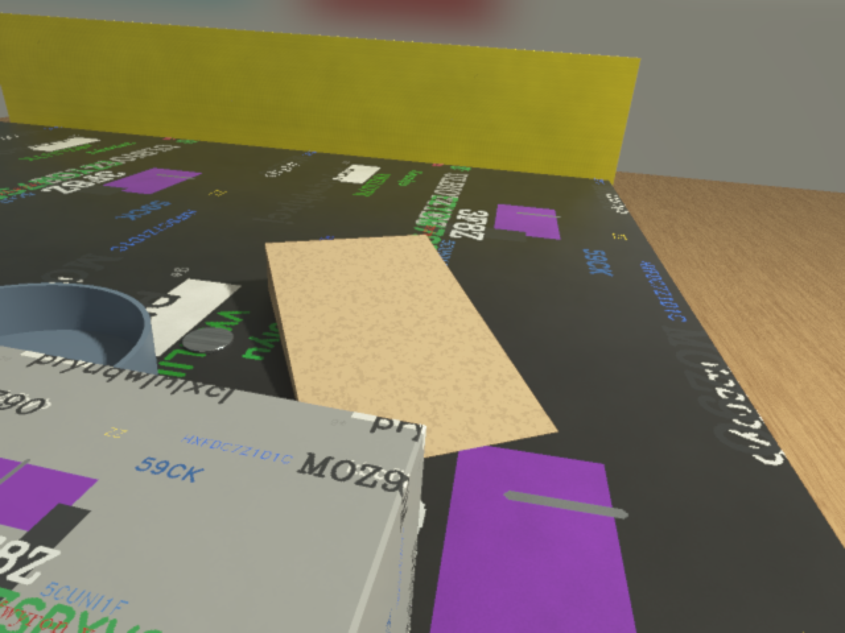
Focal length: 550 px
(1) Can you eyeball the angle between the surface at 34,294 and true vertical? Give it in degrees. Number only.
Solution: 1
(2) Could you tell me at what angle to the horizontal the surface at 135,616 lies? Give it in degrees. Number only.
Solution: 0
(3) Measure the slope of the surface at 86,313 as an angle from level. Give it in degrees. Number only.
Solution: 88
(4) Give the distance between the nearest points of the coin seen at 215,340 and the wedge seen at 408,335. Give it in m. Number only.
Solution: 0.023
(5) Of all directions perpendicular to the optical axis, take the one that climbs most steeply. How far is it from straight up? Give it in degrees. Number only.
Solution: 27
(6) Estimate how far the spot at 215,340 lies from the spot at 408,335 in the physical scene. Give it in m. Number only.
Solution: 0.097
